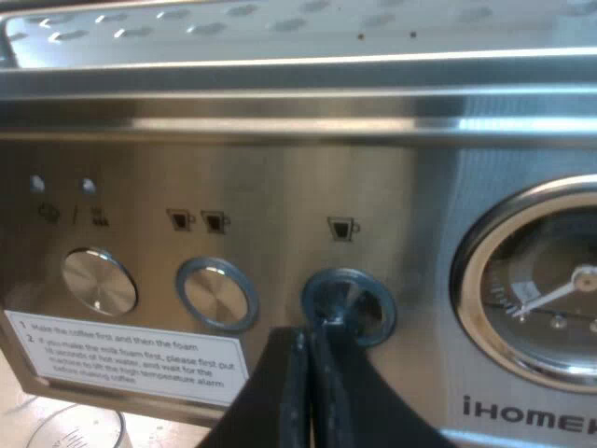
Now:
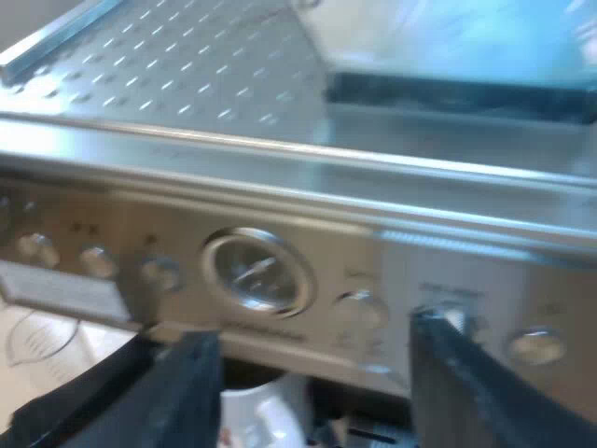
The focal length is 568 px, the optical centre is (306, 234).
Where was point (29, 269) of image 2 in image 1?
[75, 323]
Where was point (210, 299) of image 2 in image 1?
[444, 360]
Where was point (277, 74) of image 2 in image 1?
out of view
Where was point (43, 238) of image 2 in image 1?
[110, 256]
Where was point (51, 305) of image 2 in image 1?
[109, 392]
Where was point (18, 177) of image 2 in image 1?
[72, 124]
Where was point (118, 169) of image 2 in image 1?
[293, 69]
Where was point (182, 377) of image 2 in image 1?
on the gripper
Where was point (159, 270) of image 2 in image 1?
[343, 303]
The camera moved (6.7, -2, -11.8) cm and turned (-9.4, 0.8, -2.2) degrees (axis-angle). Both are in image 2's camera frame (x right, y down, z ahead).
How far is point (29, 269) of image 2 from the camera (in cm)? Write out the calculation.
Same point in image 1: (75, 323)
Lens distortion: small
With the camera's turn undone = (75, 323) rotated by (9.4, -0.8, 2.2) degrees = (67, 220)
Disparity in y = 220 - 269 = -49 px
Pixels from centre = 220 - 234 = -14 px
Depth = (focal length * move down - pixels from centre * move ahead) / disparity = (568 * (-2) - (-14) * (-11.8)) / (-49) = (-1136 - 165.2) / (-49) = -1301.2 / (-49) = 26.6 cm
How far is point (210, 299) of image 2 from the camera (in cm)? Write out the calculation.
Same point in image 1: (444, 360)
Lens distortion: small
With the camera's turn undone = (444, 360) rotated by (9.4, -0.8, 2.2) degrees = (430, 269)
Disparity in x = 430 - 210 = 220 px
Pixels from centre = 430 - 306 = 124 px
Depth = (focal length * move right - pixels from centre * move ahead) / disparity = (568 * 6.7 - 124 * (-11.8)) / 220 = (3805.6 - (-1463.2)) / 220 = 5268.8 / 220 = 23.9 cm
